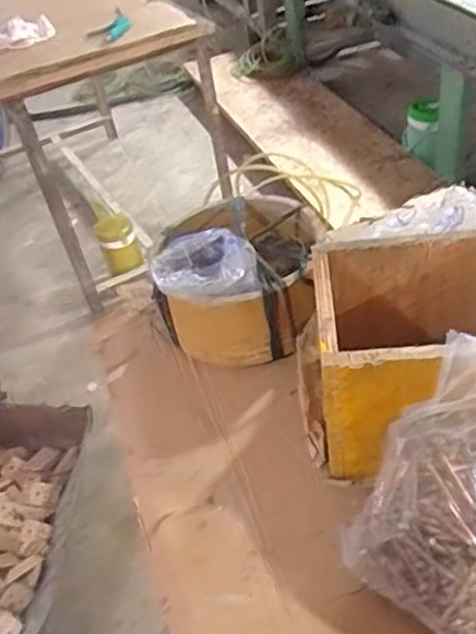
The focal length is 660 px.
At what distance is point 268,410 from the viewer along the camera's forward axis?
2.524ft

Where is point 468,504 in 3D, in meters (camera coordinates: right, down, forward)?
(0.191, 0.156, 0.526)

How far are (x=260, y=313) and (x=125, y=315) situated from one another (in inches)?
9.59

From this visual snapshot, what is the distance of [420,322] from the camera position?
2.476 feet

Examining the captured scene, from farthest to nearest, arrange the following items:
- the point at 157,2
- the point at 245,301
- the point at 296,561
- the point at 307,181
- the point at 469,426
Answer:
1. the point at 307,181
2. the point at 157,2
3. the point at 245,301
4. the point at 296,561
5. the point at 469,426

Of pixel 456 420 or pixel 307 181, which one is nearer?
pixel 456 420

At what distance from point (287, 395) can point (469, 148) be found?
2.010 meters

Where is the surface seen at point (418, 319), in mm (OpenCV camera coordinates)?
(211, 3, 752)

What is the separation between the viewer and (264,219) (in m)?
0.874

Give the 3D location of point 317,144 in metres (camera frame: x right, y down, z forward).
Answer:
(0.345, -0.736, 2.834)

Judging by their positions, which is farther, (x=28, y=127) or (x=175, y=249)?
(x=28, y=127)

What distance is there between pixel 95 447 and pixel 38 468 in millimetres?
165

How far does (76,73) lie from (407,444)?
1.495 m

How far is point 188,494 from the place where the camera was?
0.700m

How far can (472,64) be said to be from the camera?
2250 mm

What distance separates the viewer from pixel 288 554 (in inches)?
24.92

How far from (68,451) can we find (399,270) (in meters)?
1.195

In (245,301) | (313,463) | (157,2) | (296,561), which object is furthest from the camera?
(157,2)

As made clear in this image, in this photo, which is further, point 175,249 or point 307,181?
point 307,181

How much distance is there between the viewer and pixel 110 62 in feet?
5.954

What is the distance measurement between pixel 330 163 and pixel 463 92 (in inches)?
24.57

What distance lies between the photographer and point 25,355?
85.41 inches

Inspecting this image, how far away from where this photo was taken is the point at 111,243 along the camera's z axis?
219.0 cm
